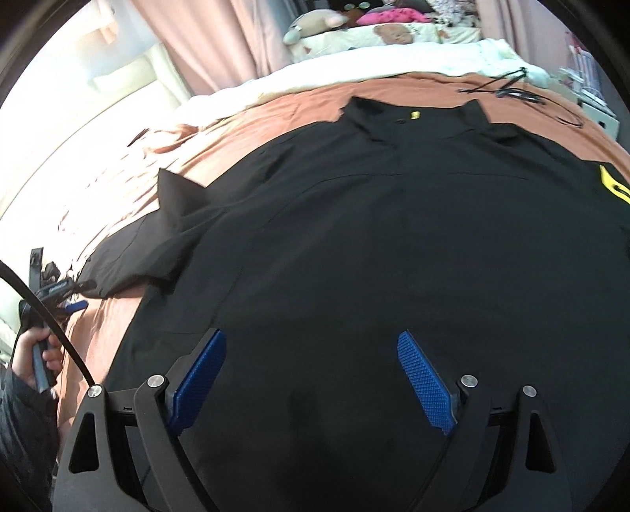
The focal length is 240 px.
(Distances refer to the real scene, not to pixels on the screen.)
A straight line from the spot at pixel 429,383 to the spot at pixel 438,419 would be 1.5 centimetres long.
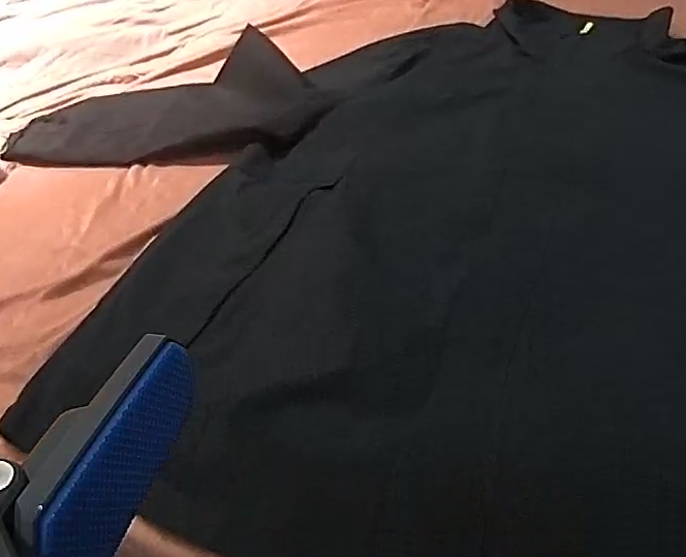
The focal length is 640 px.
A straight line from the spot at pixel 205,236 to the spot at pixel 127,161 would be 19.4 centimetres long.
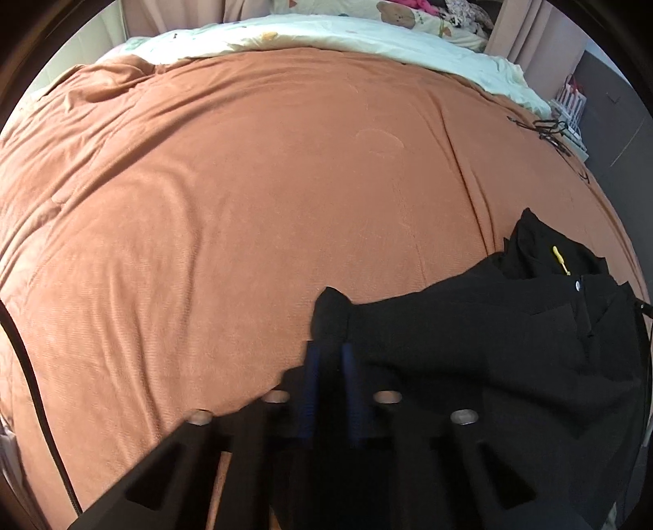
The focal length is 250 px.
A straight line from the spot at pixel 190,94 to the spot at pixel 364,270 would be 36.9 centimetres long.
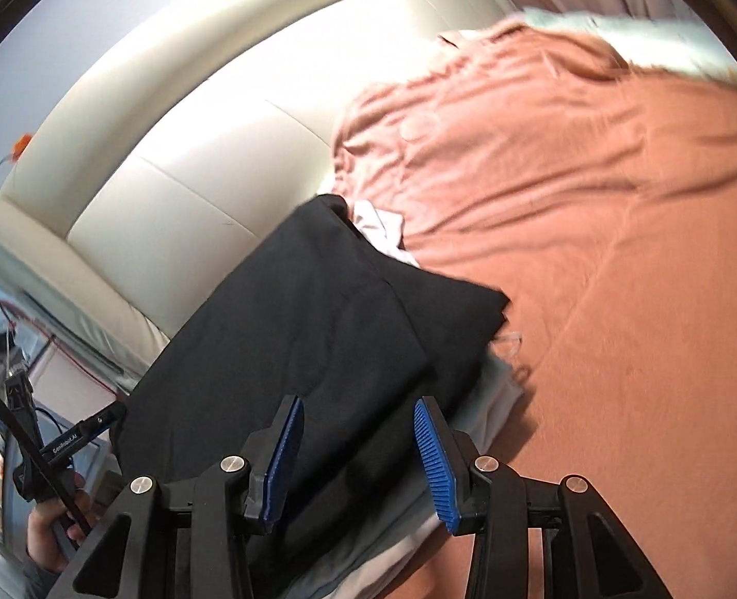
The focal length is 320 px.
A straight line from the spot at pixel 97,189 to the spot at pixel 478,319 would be 77.8 centimetres long.
